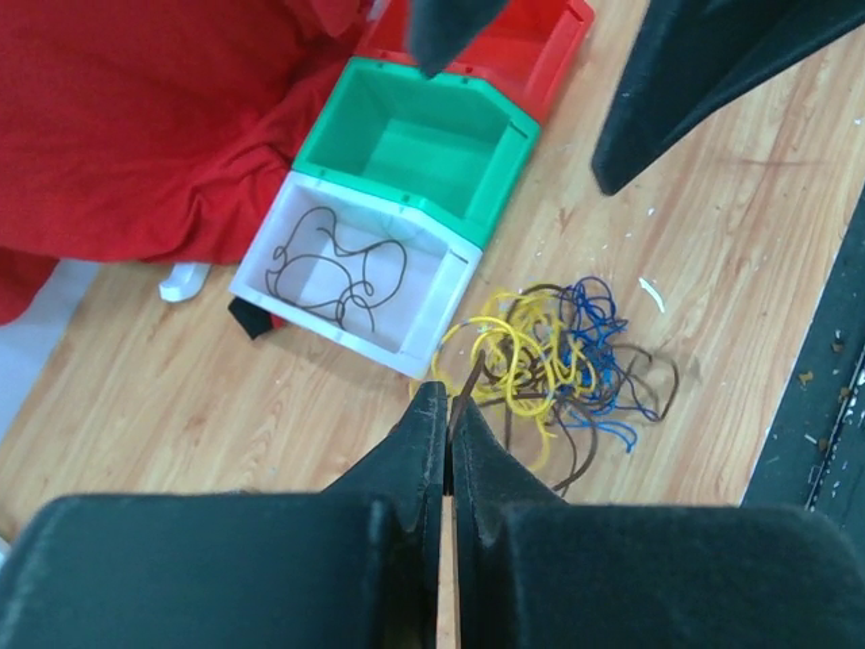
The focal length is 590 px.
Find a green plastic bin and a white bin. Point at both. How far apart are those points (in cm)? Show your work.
Green plastic bin: at (419, 141), depth ≈ 57.3 cm
White bin: at (329, 284), depth ≈ 56.0 cm
Gap across the image ≈ 16.6 cm
Depth gap = 57.3 - 56.0 = 1.3 cm
Distance = √(gap across the image² + depth gap²) = √(16.6² + 1.3²) = 16.7 cm
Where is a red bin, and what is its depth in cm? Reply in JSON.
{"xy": [519, 54], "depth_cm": 56.1}
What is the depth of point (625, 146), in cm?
11.3
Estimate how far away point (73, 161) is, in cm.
51.4
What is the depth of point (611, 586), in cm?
3.1
